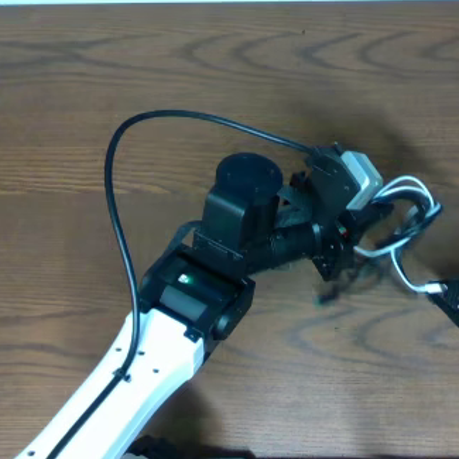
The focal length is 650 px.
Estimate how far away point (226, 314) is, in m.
0.54
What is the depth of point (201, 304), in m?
0.53
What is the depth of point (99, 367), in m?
0.48
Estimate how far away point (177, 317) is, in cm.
51.6
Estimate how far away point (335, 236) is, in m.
0.61
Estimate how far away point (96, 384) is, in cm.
47.4
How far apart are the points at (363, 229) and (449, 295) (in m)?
0.22
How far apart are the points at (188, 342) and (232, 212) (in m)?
0.11
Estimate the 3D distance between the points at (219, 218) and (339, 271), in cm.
16.3
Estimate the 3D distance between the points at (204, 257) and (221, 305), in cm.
5.7
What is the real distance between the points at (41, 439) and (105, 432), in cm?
4.2
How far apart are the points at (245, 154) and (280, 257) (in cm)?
10.8
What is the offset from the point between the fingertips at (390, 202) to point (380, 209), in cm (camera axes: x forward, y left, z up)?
-2.6, 1.3, -0.8
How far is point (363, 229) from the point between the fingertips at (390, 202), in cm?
4.3
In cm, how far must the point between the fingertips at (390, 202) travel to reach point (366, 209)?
5.8
